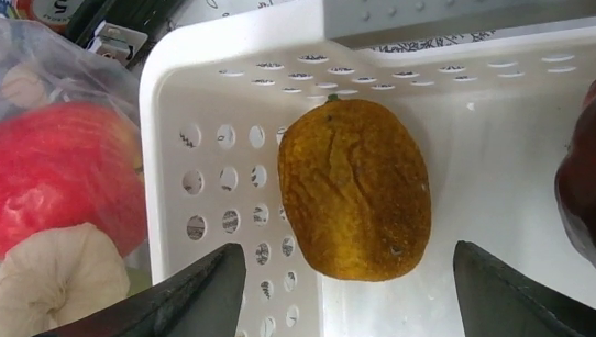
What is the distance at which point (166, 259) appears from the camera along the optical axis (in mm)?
150

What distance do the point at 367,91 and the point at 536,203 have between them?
0.238 feet

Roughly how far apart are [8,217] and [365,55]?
155 mm

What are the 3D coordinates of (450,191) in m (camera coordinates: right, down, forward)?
(0.059, 0.009, 0.177)

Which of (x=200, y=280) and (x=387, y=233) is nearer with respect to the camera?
(x=200, y=280)

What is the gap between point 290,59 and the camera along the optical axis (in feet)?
0.43

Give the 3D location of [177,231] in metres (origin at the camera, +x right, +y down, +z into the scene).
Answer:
(-0.037, 0.020, 0.153)

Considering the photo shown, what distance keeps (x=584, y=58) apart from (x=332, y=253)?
0.10 metres

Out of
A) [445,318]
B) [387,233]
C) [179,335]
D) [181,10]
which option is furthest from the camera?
[181,10]

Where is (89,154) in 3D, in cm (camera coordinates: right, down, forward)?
(-8.4, -0.5, 20.4)

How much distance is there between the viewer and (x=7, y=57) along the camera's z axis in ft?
0.67

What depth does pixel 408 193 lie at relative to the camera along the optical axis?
156mm

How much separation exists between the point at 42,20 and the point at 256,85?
16.5 centimetres

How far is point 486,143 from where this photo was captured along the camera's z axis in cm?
16.9

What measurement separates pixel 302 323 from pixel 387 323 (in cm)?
3.6

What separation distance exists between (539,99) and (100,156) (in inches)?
6.77

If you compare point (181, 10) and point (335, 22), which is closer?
point (335, 22)

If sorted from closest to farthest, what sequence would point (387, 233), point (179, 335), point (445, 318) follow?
point (179, 335)
point (387, 233)
point (445, 318)

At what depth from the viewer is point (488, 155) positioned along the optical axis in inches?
6.64

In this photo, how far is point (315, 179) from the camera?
0.526 feet

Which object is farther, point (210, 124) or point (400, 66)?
point (210, 124)

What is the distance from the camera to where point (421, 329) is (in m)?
0.19

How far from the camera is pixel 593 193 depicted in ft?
0.34
